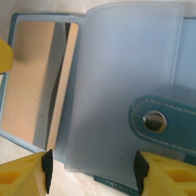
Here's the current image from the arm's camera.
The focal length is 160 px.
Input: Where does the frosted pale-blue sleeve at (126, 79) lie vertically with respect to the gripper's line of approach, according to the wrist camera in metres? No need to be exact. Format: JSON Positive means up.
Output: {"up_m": 0.04}
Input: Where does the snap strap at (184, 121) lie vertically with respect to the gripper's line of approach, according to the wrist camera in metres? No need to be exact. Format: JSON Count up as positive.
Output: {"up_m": 0.03}
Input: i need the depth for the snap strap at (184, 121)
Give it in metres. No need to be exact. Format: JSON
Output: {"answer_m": 0.07}
